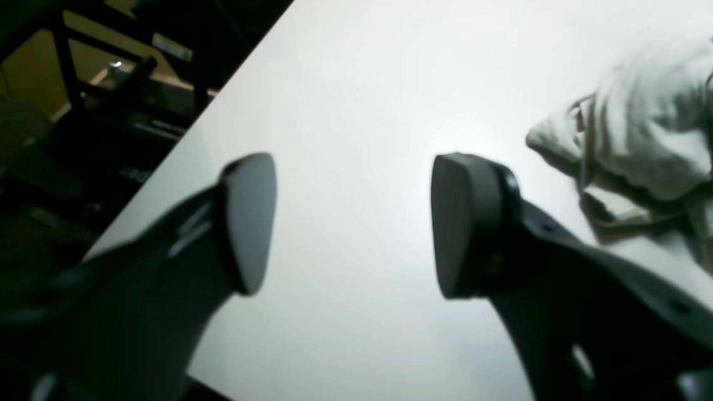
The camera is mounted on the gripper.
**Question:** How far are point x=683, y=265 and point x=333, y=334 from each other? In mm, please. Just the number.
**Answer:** 239

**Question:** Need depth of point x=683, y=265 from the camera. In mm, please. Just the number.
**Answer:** 224

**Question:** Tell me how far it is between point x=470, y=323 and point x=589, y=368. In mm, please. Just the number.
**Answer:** 175

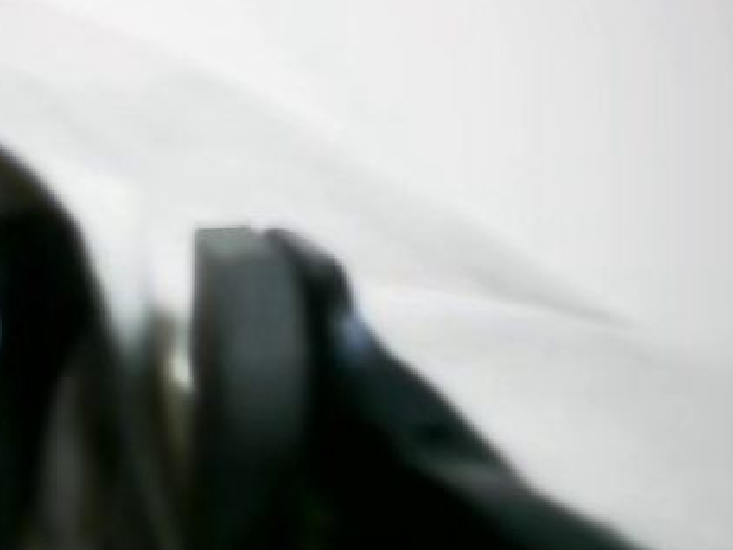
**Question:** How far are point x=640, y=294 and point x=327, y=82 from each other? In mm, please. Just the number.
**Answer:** 131

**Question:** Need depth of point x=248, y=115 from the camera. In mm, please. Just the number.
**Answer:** 252

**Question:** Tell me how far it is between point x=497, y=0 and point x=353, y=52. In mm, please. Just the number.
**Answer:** 72

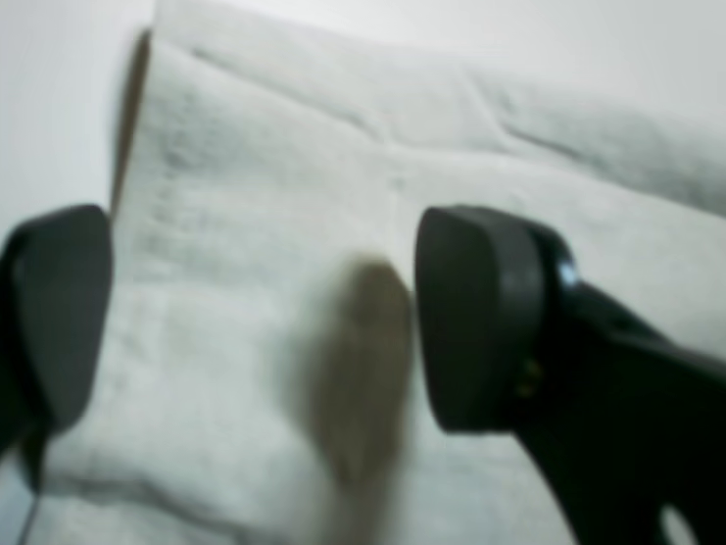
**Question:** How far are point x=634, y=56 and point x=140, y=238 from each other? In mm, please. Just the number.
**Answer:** 164

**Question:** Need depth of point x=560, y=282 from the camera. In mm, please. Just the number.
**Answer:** 79

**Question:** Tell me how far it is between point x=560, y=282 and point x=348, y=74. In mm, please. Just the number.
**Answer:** 88

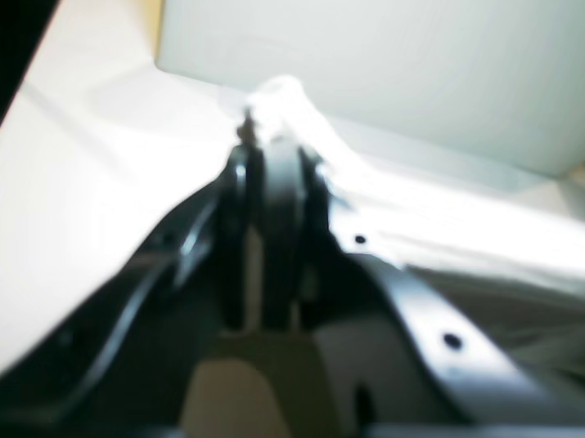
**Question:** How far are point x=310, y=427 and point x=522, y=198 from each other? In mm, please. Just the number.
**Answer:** 535

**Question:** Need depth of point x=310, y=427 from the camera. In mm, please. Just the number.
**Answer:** 484

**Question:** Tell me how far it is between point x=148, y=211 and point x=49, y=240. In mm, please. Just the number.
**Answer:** 117

